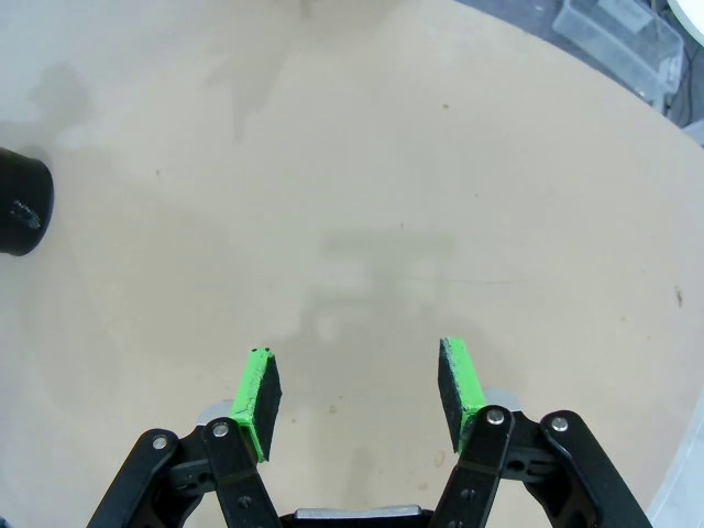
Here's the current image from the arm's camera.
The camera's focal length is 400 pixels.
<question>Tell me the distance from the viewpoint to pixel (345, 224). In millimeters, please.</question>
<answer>241 mm</answer>
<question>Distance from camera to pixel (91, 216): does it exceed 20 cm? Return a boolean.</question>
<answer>True</answer>
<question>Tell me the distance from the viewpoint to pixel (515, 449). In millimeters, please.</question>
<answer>89 mm</answer>
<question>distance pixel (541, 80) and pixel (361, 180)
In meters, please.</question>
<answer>0.154 m</answer>
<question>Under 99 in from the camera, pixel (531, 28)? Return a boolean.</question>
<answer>True</answer>
